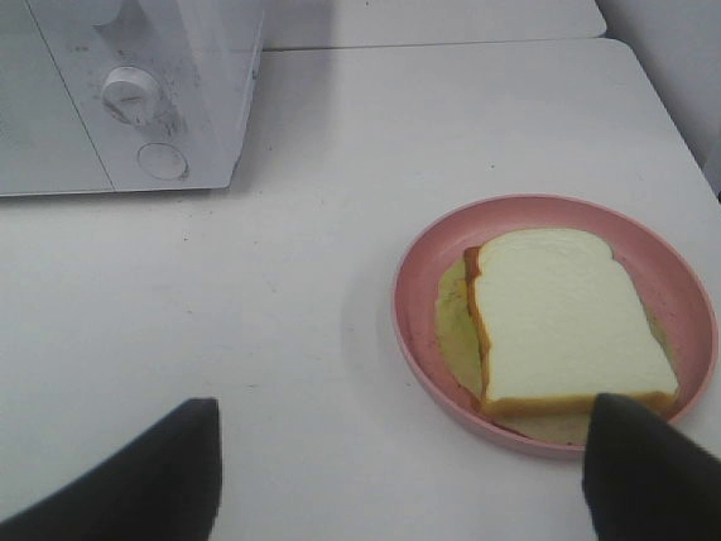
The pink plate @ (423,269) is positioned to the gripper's right.
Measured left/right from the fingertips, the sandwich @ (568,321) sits 4.1in right.
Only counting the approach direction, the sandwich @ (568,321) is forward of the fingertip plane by 9.5in.
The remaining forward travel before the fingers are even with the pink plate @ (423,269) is 12.6in.
